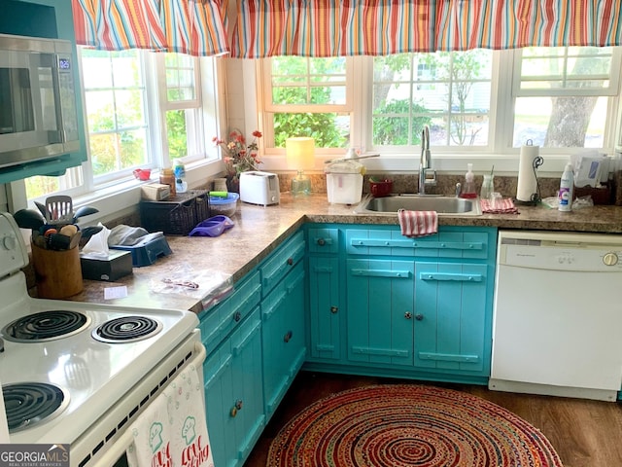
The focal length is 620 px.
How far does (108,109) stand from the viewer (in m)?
2.75

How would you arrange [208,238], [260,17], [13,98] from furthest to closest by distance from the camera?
[260,17] > [208,238] > [13,98]

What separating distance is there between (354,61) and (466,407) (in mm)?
1990

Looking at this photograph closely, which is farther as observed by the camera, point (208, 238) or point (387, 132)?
point (387, 132)

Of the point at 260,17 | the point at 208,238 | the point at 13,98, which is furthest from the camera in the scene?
the point at 260,17

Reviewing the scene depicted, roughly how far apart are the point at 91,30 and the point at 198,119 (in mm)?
1333

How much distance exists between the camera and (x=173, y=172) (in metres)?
2.93

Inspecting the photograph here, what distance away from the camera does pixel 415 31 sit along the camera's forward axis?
3.25 m

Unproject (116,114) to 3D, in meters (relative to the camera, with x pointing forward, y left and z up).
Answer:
(2.80, 0.88, 0.54)

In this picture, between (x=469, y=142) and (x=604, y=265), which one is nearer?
(x=604, y=265)

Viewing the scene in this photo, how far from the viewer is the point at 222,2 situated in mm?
3174

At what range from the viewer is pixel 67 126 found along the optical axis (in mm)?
1773

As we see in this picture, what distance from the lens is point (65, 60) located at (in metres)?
1.74

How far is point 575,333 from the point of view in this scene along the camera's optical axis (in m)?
2.98

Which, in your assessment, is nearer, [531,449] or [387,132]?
[531,449]

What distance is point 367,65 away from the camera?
3586mm

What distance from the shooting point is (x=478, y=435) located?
2812mm

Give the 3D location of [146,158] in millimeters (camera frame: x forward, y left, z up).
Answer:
(3086, 818, 374)

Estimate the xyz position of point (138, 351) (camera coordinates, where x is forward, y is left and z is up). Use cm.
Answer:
(154, 43, -29)

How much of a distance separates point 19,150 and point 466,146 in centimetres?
260

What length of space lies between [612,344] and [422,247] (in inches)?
39.5

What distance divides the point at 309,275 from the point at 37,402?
2033 millimetres

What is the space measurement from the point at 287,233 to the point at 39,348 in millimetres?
1395
